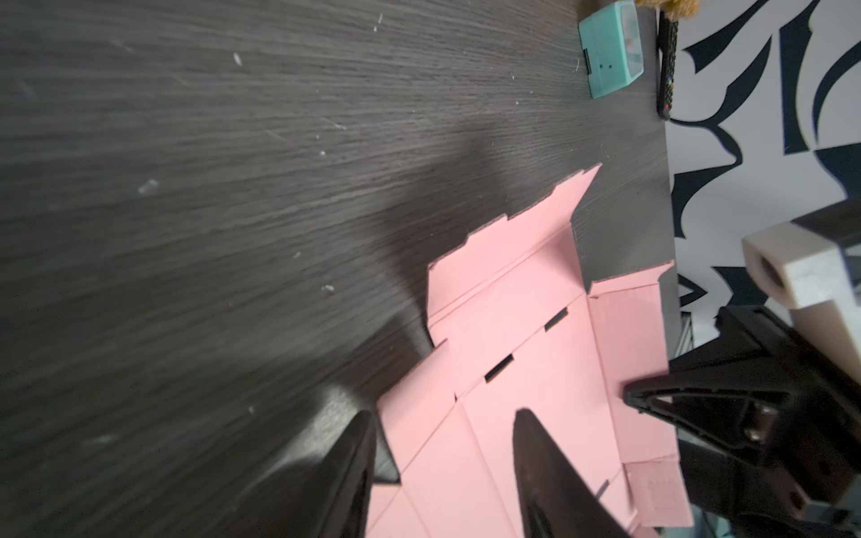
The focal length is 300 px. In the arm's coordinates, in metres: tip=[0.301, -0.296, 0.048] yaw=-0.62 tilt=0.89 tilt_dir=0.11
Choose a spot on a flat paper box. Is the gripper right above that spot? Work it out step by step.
Flat paper box: at (536, 396)
Going straight down, the gripper lands at: (379, 400)
Error right in the image ≈ 0.099 m
Error up in the image ≈ -0.019 m
Image right, in the arm's axes = (cos(yaw), sin(yaw)) = (cos(-0.62), sin(-0.62)) = (0.814, -0.581)
Image up, in the arm's axes = (-sin(yaw), cos(yaw)) = (0.581, 0.814)
Move = error right · image right + error up · image up = 0.099 · (0.814, -0.581) + (-0.019) · (0.581, 0.814) = (0.070, -0.073) m
Target = tip + move = (0.301, -0.296) + (0.070, -0.073) = (0.371, -0.369) m
Length of the move = √(0.070² + (-0.073)²) = 0.101 m
Lined up (within 0.02 m)? 0.101 ≥ 0.02, so no
